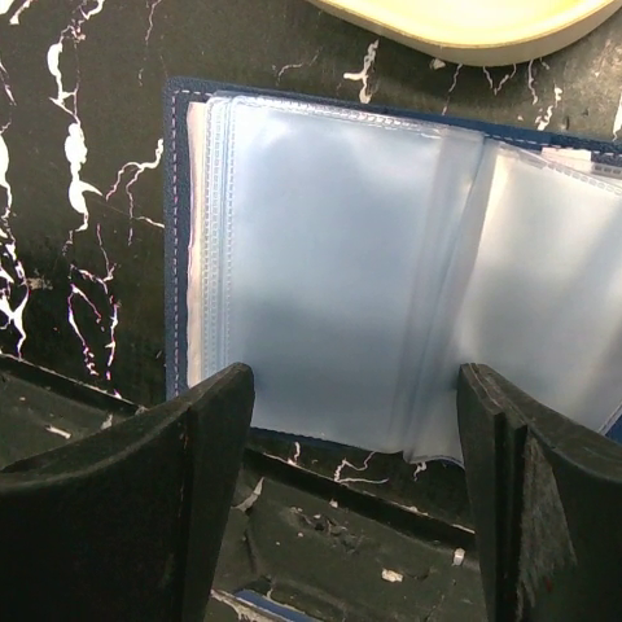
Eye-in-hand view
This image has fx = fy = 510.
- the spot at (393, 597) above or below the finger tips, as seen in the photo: Below.
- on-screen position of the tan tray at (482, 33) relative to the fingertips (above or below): Above.
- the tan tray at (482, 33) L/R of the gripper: Right.
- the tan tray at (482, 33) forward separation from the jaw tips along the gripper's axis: 1 cm.
